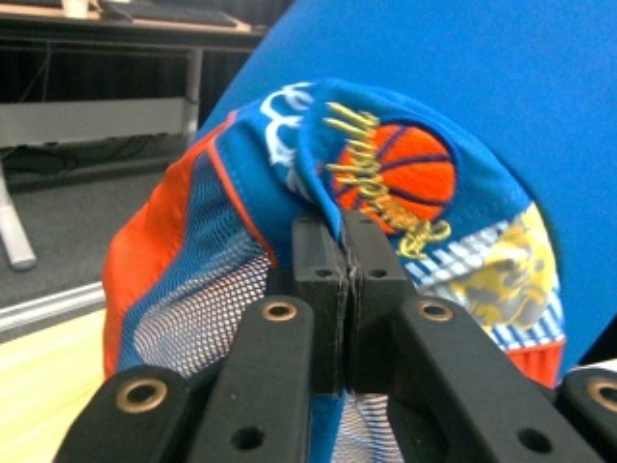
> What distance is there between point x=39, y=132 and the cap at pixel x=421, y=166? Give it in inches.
67.4 in
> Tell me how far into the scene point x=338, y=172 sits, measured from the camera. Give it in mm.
128 mm
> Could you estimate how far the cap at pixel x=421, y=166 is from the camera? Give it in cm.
12.4 cm
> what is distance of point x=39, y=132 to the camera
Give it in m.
1.468 m
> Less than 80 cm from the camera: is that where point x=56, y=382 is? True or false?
True
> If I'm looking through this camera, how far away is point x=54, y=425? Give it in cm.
38.4 cm
